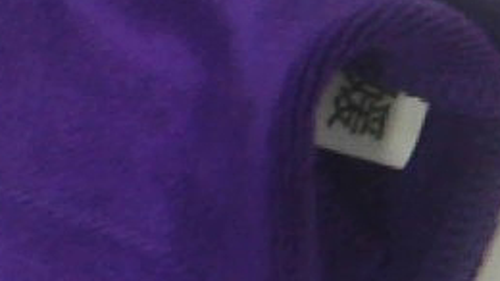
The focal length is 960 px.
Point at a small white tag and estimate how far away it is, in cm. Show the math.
Position in the image: (374, 114)
Opposite edges: (356, 157), (380, 88)
Apparent span = √((380 − 356)² + (157 − 88)²) = 73 px
Physical span ≈ 1.3 cm
Depth = focal length × physical span ÷ apparent span = 960 × 1.3 ÷ 73 = 17.1 cm
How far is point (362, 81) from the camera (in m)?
0.160
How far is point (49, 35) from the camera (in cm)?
18.1
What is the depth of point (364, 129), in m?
0.164
